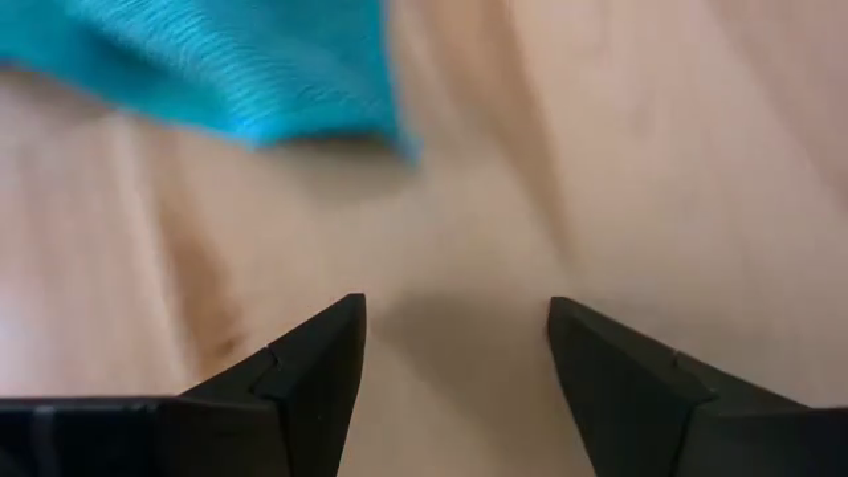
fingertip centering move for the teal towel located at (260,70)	Left 5.5 centimetres; up 5.9 centimetres
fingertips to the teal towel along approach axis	2.8 centimetres
